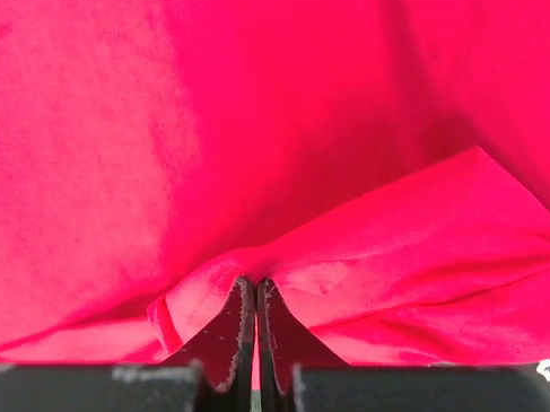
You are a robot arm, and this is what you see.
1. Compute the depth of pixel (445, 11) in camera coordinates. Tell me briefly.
Its depth is about 19.1 cm.
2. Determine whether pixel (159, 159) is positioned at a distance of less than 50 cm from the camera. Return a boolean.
True
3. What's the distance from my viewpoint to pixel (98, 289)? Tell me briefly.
27.0 cm or so.
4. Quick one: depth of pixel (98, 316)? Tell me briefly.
The camera is 28.0 cm from pixel (98, 316).
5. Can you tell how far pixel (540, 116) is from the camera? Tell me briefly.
Its depth is about 19.8 cm.
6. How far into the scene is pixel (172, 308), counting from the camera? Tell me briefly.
Estimated at 25.5 cm.
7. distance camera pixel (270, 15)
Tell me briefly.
20.4 cm or so.
